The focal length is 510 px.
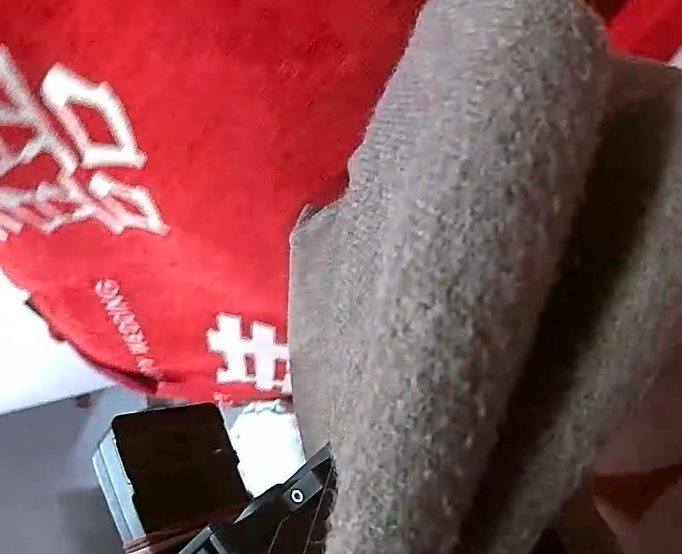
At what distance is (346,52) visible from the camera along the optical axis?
0.766ft

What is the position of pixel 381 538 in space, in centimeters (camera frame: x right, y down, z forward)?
(0.5, 3.7, 6.6)

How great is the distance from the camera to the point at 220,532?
0.196 m

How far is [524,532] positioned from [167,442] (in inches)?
8.53

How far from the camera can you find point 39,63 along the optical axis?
0.816 ft

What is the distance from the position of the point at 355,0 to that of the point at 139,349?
0.767 metres

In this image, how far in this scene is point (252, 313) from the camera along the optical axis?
65.2cm

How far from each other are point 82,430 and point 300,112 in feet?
11.279

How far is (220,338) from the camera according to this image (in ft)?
2.528

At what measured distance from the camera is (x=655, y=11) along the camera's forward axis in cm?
18.1

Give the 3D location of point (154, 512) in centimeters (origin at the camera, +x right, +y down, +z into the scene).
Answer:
(-10.0, 11.6, 23.0)

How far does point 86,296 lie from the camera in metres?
0.664

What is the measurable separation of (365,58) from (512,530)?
0.222 meters

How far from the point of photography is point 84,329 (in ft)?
2.530

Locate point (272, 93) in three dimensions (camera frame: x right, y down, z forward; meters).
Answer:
(-0.039, -0.100, 0.266)

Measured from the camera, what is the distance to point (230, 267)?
0.503 m

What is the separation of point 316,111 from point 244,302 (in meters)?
0.376

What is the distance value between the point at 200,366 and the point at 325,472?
736 millimetres
